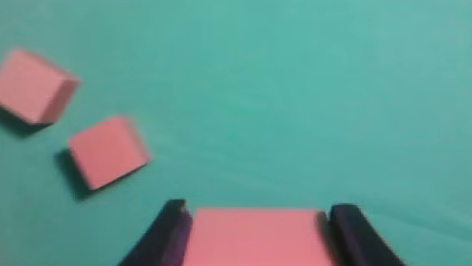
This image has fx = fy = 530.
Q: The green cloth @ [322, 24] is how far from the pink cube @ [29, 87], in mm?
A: 169 mm
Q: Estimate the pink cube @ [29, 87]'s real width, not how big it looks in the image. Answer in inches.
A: 1.6 in
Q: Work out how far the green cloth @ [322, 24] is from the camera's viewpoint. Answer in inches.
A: 12.8 in
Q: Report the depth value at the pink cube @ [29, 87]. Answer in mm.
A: 287 mm
